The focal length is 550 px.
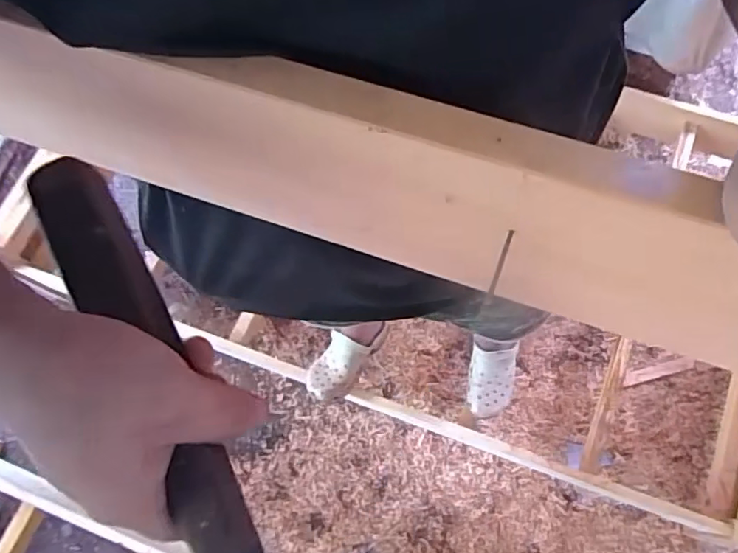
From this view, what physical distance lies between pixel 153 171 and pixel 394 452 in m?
1.23

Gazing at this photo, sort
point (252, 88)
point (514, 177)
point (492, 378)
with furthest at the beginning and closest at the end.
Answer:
point (492, 378), point (252, 88), point (514, 177)

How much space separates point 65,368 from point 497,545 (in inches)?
53.67

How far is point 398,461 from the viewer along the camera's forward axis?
1.46 metres

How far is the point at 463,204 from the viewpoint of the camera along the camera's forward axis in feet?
0.88

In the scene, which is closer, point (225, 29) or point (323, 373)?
point (225, 29)

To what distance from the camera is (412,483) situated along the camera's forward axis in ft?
4.69

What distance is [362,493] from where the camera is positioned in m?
1.45

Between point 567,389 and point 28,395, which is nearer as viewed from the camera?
point 28,395

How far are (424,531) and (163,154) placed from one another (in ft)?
4.23

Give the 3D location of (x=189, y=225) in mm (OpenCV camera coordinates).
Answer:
(-141, -38, 467)

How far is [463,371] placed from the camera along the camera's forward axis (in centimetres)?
151.2

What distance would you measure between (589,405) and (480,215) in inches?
52.30

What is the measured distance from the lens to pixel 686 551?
1262 millimetres

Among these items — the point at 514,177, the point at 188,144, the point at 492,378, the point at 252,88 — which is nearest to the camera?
the point at 514,177

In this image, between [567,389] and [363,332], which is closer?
[363,332]

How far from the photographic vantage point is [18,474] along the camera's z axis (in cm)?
138.1

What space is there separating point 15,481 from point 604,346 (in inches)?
59.65

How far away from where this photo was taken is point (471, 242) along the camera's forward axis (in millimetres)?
294

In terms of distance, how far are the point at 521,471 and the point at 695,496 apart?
1.493ft

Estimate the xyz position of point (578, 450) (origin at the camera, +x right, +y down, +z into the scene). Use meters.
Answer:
(0.563, 0.465, 1.377)

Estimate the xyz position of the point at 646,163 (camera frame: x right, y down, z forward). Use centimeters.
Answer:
(11.2, -4.5, 21.3)

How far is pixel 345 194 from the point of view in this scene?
0.31 m
